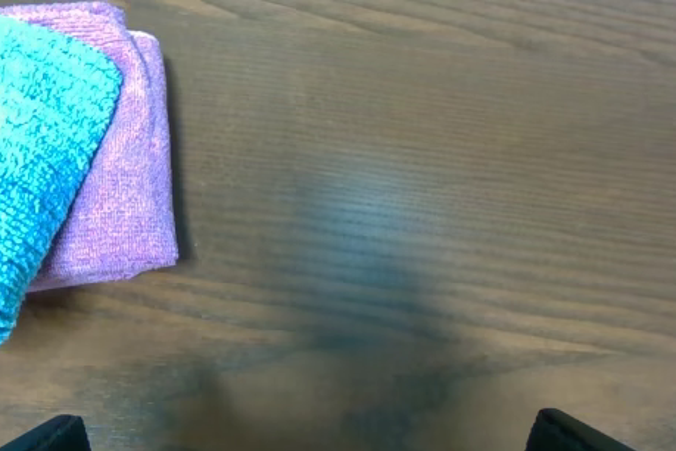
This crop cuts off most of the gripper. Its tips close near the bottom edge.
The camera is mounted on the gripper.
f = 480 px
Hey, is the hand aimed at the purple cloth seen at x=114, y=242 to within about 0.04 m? no
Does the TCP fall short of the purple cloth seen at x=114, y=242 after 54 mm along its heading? yes
